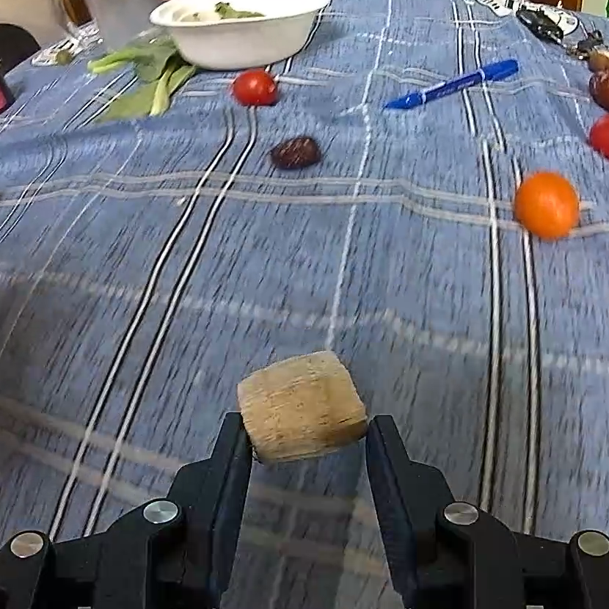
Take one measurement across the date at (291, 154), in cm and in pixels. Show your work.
Real span: about 2.8 cm
Opposite edges: (270, 161), (320, 147)
Span in pixels = sqrt((320 - 270)^2 + (161 - 147)^2) = 52 px
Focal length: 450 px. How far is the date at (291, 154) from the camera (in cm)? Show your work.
Distance from the camera = focal length * real span / span in pixels = 450 * 2.8 / 52 = 24.2 cm
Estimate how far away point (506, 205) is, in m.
0.202
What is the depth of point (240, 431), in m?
0.107
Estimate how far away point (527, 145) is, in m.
0.228
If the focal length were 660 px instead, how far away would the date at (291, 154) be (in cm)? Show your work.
Distance from the camera = focal length * real span / span in pixels = 660 * 2.8 / 52 = 35.5 cm
